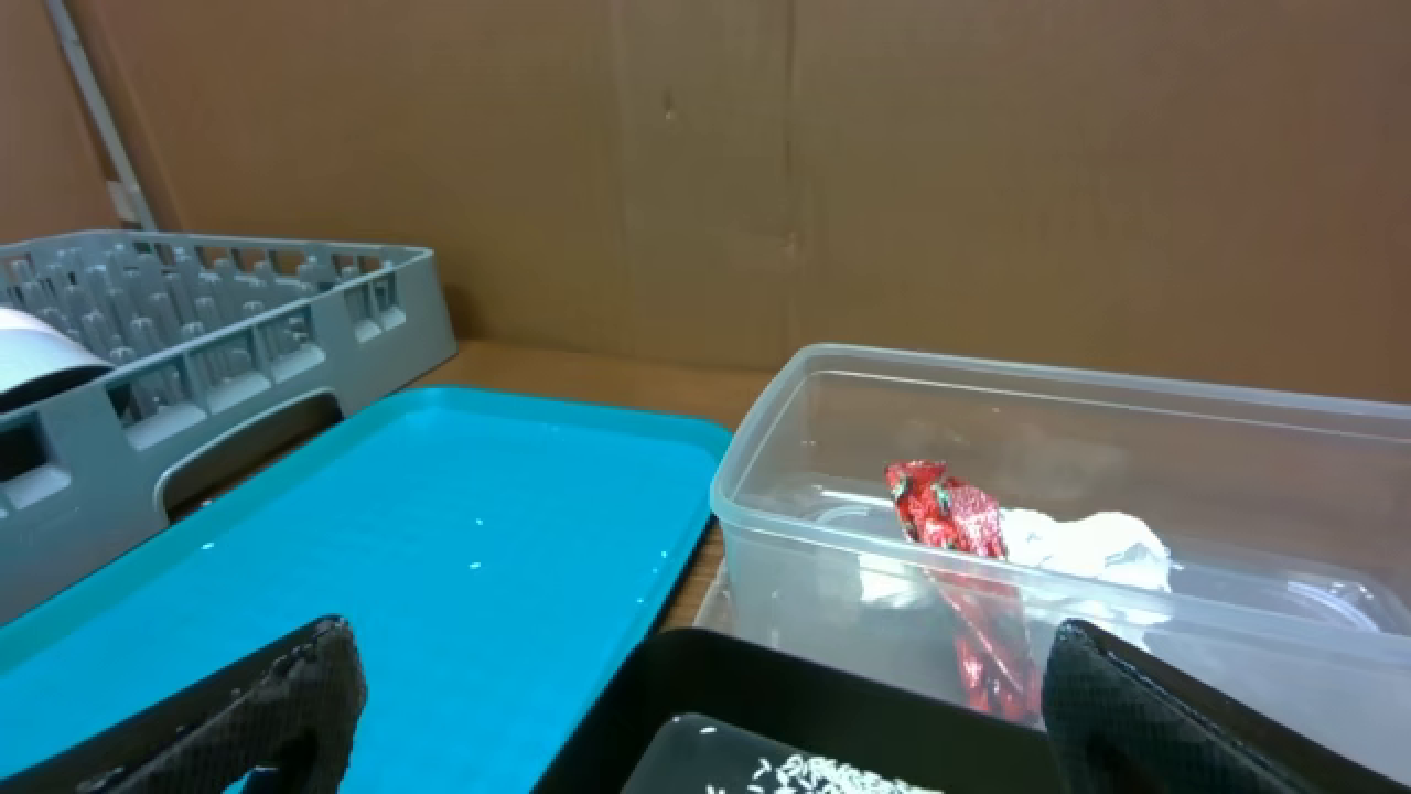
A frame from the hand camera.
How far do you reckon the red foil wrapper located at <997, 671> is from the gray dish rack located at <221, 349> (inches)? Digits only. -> 19.8
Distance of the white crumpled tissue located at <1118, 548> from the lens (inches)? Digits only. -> 13.4
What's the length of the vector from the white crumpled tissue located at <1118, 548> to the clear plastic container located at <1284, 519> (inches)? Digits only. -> 4.4
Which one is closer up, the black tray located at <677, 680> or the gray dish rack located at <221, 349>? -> black tray
